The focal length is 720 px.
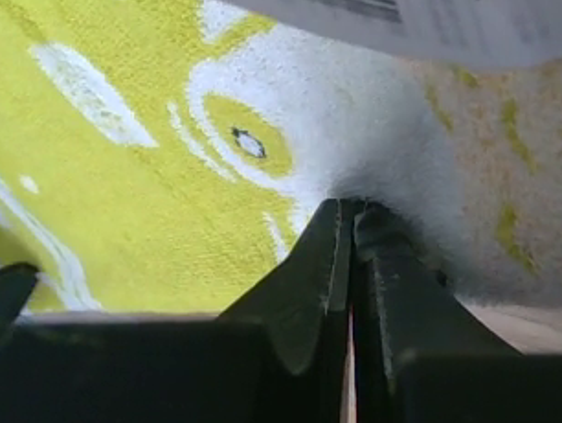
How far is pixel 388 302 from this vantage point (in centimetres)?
9.0

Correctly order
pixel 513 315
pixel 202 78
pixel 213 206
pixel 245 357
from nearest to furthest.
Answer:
1. pixel 245 357
2. pixel 513 315
3. pixel 202 78
4. pixel 213 206

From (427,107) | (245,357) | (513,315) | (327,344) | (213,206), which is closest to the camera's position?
(245,357)

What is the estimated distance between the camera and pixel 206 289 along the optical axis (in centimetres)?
25.5

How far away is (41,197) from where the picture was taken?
33.2cm

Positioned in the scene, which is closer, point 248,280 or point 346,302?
point 346,302

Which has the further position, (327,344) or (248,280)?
(248,280)

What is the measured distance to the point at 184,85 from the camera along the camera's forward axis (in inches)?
6.46

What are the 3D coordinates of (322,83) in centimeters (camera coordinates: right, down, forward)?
(0.7, -2.3, 12.7)

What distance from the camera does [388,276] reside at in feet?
0.323

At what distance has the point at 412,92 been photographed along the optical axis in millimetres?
113

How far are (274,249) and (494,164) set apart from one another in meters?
0.090

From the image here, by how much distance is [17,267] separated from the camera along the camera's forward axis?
0.438 metres

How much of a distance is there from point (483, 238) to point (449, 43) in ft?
0.151

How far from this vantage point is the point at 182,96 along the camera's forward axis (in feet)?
0.555

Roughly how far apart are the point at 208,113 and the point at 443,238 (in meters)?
0.063

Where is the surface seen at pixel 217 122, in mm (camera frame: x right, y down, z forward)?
(-14, -20, 165)

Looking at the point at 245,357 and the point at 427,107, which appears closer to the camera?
the point at 245,357

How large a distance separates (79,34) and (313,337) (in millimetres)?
133

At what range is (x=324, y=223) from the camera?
0.409 ft

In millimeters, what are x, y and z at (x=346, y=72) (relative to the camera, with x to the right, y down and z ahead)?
(11, -24, 120)

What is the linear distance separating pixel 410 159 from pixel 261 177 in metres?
0.052

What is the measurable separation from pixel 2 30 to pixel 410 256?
0.543ft
